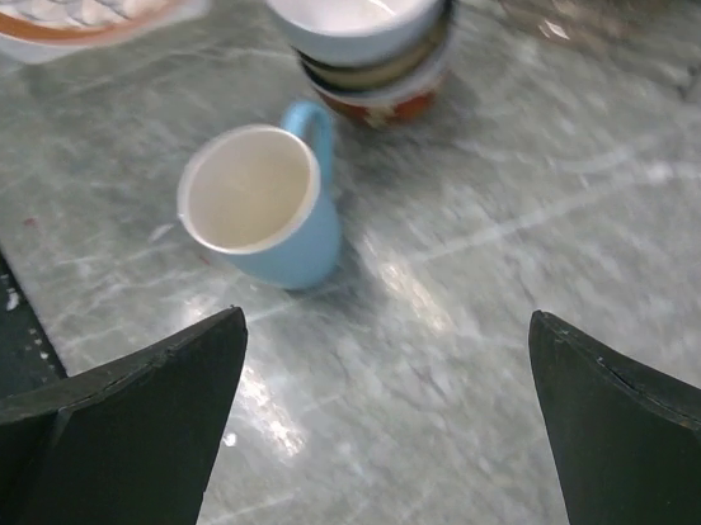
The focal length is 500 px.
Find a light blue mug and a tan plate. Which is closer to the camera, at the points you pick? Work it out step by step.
Light blue mug: at (255, 200), depth ≈ 34.4 cm
Tan plate: at (64, 3), depth ≈ 27.0 cm
Compare the depths: 27.0 < 34.4
Answer: tan plate
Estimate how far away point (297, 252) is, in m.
0.30
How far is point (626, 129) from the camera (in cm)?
38.8
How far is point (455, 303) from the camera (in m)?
0.35
